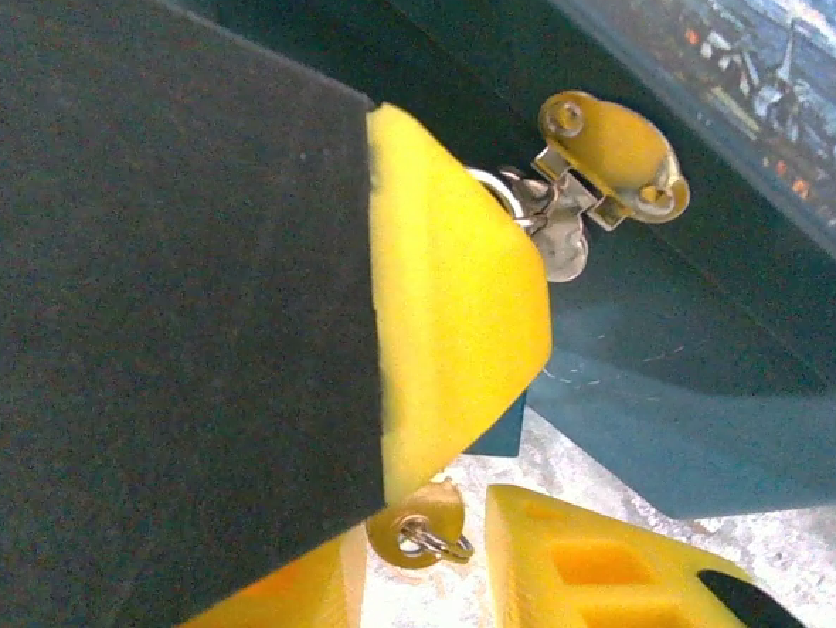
The camera sees the brass key at x=415, y=520 at a depth of 8 centimetres.
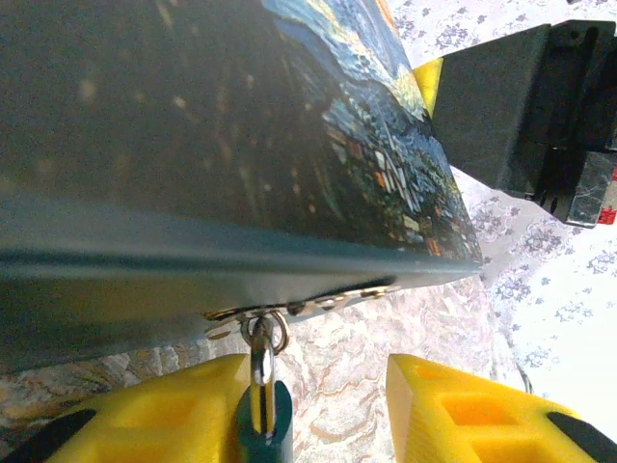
The camera sees the padlock at x=262, y=429 at a depth of 7 centimetres.
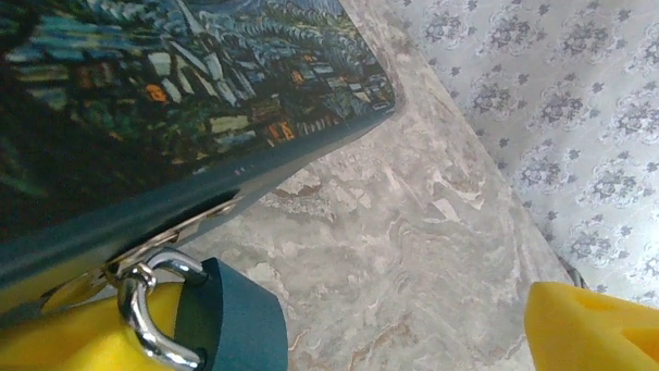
The camera sees the small teal-blue padlock at x=234, y=342 at a depth of 8 centimetres.
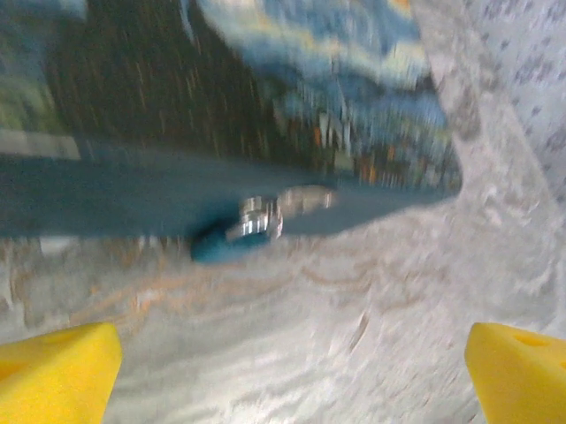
The camera sees the padlock at x=237, y=235 at a depth of 12 centimetres.
